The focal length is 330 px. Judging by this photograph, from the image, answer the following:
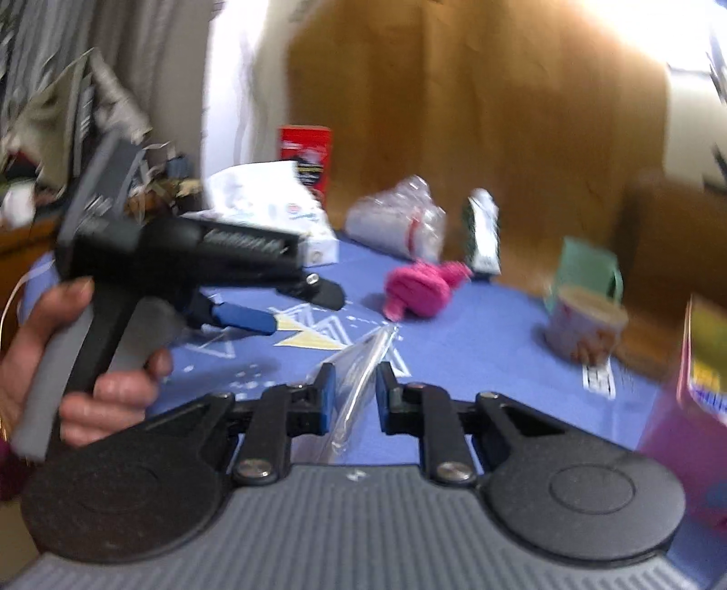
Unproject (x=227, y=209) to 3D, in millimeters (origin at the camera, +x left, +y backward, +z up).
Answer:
(149, -379, 99)

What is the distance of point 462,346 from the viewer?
0.284m

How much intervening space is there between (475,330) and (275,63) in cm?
76.2

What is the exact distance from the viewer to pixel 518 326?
0.329 m

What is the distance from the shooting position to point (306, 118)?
26.10 inches

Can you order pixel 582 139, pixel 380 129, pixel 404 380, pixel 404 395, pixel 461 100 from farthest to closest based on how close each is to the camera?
pixel 380 129, pixel 461 100, pixel 582 139, pixel 404 380, pixel 404 395

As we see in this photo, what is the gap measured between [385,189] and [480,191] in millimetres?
199

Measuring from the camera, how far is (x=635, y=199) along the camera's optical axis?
33.3cm

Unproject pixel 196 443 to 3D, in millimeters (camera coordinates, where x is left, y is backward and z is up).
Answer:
(33, -62, -32)

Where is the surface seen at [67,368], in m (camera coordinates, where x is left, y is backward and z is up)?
(0.134, -0.115, -0.036)

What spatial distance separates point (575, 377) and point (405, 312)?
0.584ft

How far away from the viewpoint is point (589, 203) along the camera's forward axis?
39.5 cm

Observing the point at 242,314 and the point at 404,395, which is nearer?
the point at 404,395

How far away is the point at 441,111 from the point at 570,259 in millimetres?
318

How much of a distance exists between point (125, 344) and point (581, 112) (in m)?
0.569

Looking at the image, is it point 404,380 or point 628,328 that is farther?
point 628,328

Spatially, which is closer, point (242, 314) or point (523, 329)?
point (242, 314)

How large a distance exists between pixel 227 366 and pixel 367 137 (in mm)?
518

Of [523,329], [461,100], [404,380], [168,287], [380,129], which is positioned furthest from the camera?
[380,129]

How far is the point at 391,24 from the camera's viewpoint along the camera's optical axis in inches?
18.82

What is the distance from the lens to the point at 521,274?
0.474 meters

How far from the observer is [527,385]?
0.769ft

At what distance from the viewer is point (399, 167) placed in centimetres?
58.1
